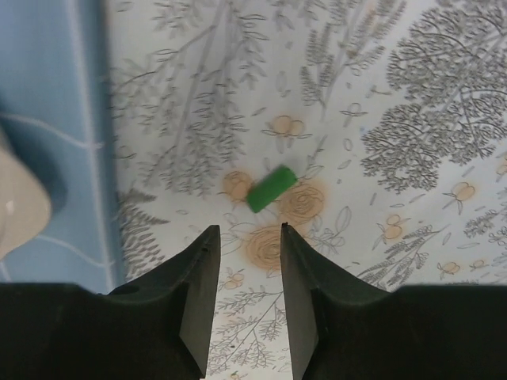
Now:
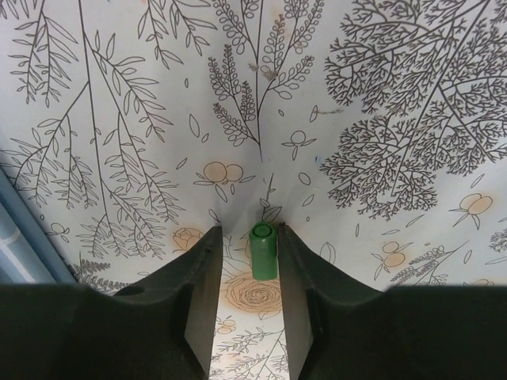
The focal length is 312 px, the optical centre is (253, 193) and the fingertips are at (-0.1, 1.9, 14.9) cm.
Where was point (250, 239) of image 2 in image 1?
[287, 193]
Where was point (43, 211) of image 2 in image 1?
[120, 133]
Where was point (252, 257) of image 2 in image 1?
[282, 211]
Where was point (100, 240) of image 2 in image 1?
[158, 170]
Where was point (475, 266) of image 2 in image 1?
[450, 248]
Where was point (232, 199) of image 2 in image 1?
[287, 151]
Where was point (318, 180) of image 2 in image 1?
[357, 148]
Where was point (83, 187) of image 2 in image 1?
[167, 116]
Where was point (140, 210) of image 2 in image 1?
[207, 147]
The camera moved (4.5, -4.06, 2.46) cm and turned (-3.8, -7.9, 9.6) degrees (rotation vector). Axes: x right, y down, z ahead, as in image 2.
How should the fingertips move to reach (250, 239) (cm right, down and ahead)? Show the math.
In image 1: (287, 193)
Lens distortion: small
Without the rotation = (287, 193) rotated by (3.8, 7.9, -9.6) degrees = (329, 163)
Shift in x = 329 - 250 = 79 px
Pixels from centre = 329 - 253 = 76 px
Depth = (focal length · move right - pixels from centre · move ahead) / shift = (312 · 4.5 - 76 · 2.46) / 79 = (1404 - 186.96) / 79 = 1217.04 / 79 = 15.4 cm
Right of the camera = (x - centre x) · depth / focal length = (250 - 253) · 15.4 / 312 = -0.1 cm
Down from the camera = (y - centre y) · depth / focal length = (239 - 193) · 15.4 / 312 = 2.3 cm
From the fingertips = (right, down, depth) - fingertips = (-0.1, 2.3, 15.4) - (-0.1, 1.9, 14.9) = (0.0, 0.4, 0.5) cm
Between the fingers? yes
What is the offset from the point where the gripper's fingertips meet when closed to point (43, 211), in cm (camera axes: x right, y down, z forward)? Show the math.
In image 1: (120, 133)
Lens distortion: small
Without the rotation = (120, 133) rotated by (3.8, 7.9, -9.6) degrees = (157, 134)
Shift in x = 157 - 43 = 114 px
Pixels from centre = 157 - 253 = -96 px
Depth = (focal length · move right - pixels from centre · move ahead) / shift = (312 · 4.5 - (-96) · 2.46) / 114 = (1404 - (-236.16)) / 114 = 1640.16 / 114 = 14.4 cm
Right of the camera = (x - centre x) · depth / focal length = (43 - 253) · 14.4 / 312 = -9.7 cm
Down from the camera = (y - centre y) · depth / focal length = (211 - 193) · 14.4 / 312 = 0.8 cm
From the fingertips = (right, down, depth) - fingertips = (-9.7, 0.8, 14.4) - (-0.1, 1.9, 14.9) = (-9.6, -1.1, -0.5) cm
Between the fingers? no
